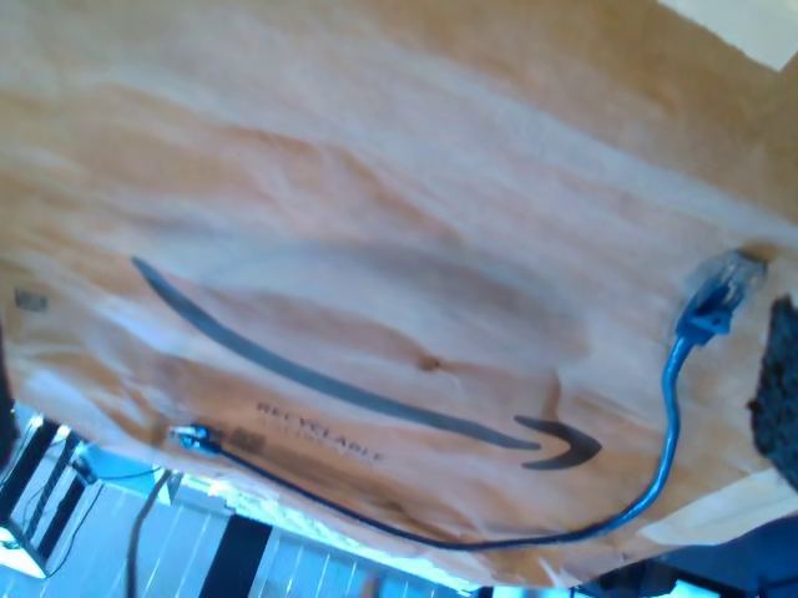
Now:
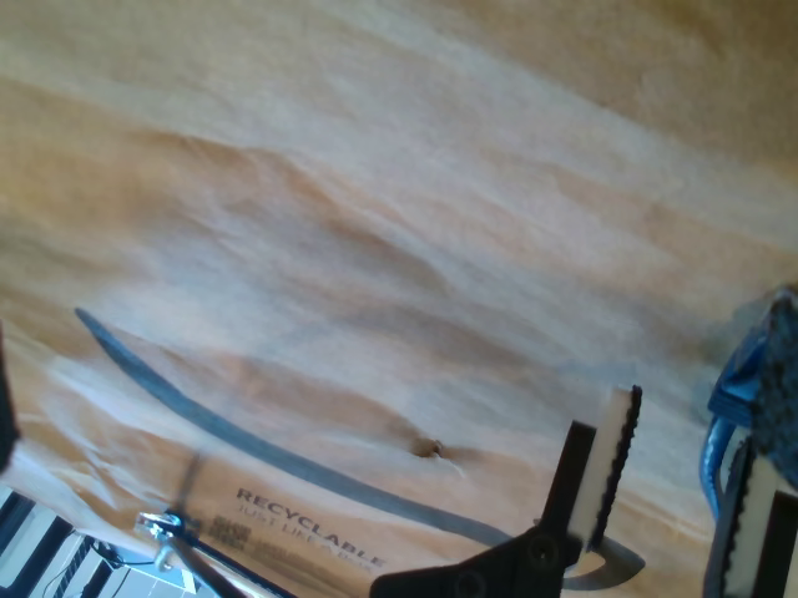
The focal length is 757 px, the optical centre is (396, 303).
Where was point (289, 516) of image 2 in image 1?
[303, 424]
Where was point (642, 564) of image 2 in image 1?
[600, 447]
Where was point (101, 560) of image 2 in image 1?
[75, 475]
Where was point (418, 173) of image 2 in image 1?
[449, 161]
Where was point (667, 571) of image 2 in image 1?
[619, 451]
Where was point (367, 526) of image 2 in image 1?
[372, 429]
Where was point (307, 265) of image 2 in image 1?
[348, 224]
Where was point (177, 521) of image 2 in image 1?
[203, 433]
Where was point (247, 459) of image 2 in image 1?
[272, 377]
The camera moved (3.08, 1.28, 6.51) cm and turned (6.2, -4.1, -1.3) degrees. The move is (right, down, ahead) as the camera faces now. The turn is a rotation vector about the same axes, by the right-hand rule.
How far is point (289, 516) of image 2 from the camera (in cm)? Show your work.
Same point in image 1: (303, 424)
Lens distortion: small
Without the rotation = (303, 424) rotated by (-6.2, 4.1, 1.3) degrees = (352, 507)
Parallax in x = 352 - 289 = 63 px
Pixels from centre = 352 - 396 = -44 px
Depth = (focal length * move right - pixels from centre * move ahead) / parallax = (757 * 3.08 - (-44) * 6.51) / 63 = (2331.56 - (-286.44)) / 63 = 2618 / 63 = 41.6 cm
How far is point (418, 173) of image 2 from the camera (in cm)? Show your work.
Same point in image 1: (449, 161)
Lens distortion: small
Without the rotation = (449, 161) rotated by (-6.2, 4.1, 1.3) degrees = (505, 246)
Parallax in x = 505 - 418 = 87 px
Pixels from centre = 505 - 396 = 109 px
Depth = (focal length * move right - pixels from centre * move ahead) / parallax = (757 * 3.08 - 109 * 6.51) / 87 = (2331.56 - 709.59) / 87 = 1621.97 / 87 = 18.6 cm
